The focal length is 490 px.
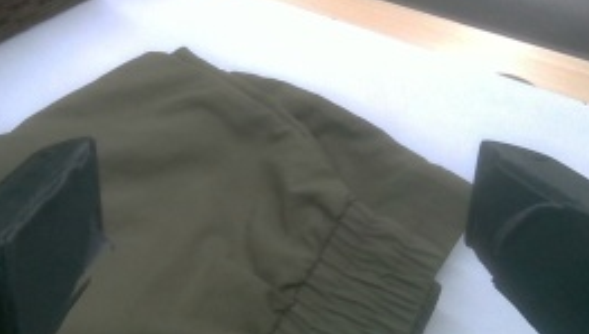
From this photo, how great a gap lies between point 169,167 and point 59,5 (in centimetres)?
24.5

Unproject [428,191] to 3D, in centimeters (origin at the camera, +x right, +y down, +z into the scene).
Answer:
(6.8, 1.2, 26.3)

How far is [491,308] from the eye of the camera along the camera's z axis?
25.0cm

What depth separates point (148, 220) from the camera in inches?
9.90

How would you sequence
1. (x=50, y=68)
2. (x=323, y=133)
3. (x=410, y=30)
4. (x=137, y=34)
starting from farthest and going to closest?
(x=410, y=30) → (x=137, y=34) → (x=50, y=68) → (x=323, y=133)

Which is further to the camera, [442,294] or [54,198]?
[442,294]

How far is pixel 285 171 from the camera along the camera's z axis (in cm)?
25.4

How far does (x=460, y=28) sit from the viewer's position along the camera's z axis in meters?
0.474

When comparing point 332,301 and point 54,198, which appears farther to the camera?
point 332,301

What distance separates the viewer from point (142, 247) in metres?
0.237

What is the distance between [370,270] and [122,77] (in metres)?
0.203

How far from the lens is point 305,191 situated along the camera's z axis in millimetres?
245

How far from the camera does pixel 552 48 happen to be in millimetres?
1720

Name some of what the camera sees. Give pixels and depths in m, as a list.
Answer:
- waistband (325, 323): 0.209 m
- cloth (191, 189): 0.268 m

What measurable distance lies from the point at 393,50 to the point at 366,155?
159 millimetres

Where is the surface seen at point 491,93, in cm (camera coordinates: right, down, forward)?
(14.3, -5.5, 37.1)

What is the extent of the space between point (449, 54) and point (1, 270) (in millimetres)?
430

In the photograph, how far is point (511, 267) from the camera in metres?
0.087
